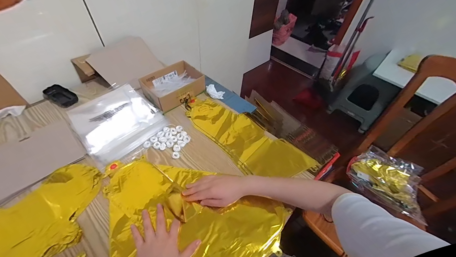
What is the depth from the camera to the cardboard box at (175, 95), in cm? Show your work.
Edges: (146, 98), (199, 71)
Real span across the line of sight ≈ 20.3 cm
Apparent span = √((199 − 146)² + (98 − 71)²) = 59 px
Focal length ≈ 190 px
Distance = focal length × real span ÷ apparent span = 190 × 20.3 ÷ 59 = 65.4 cm
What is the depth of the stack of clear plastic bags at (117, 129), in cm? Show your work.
Edges: (88, 153), (158, 110)
Real span across the line of sight ≈ 25.1 cm
Apparent span = √((158 − 88)² + (153 − 110)²) = 82 px
Distance = focal length × real span ÷ apparent span = 190 × 25.1 ÷ 82 = 58.2 cm
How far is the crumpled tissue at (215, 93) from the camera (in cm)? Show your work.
Edges: (205, 86), (223, 98)
Real span across the line of sight ≈ 7.9 cm
Apparent span = √((223 − 205)² + (98 − 86)²) = 22 px
Distance = focal length × real span ÷ apparent span = 190 × 7.9 ÷ 22 = 68.2 cm
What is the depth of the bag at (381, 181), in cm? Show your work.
Edges: (350, 160), (427, 225)
Real span across the line of sight ≈ 43.0 cm
Apparent span = √((427 − 350)² + (225 − 160)²) = 101 px
Distance = focal length × real span ÷ apparent span = 190 × 43.0 ÷ 101 = 80.9 cm
